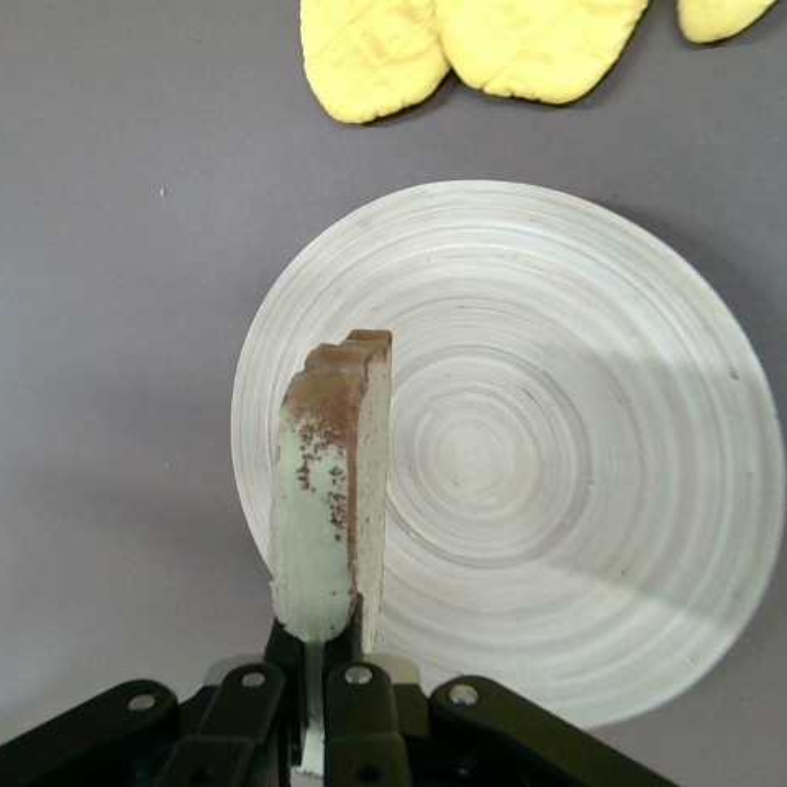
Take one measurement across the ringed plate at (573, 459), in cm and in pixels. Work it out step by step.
Real size ≈ 29.1 cm
Opposite edges: (291, 264), (746, 624)
Size in the image = sqrt((746 - 291)^2 + (624 - 264)^2) = 580 px
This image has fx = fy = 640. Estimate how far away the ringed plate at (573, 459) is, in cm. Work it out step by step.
Depth = focal length * real size / size in the image = 640 * 29.1 / 580 = 32.1 cm
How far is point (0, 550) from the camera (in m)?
0.63
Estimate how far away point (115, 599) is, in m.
0.56
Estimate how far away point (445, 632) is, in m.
0.38
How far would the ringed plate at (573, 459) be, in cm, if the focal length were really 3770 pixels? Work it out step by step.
Depth = focal length * real size / size in the image = 3770 * 29.1 / 580 = 189.2 cm
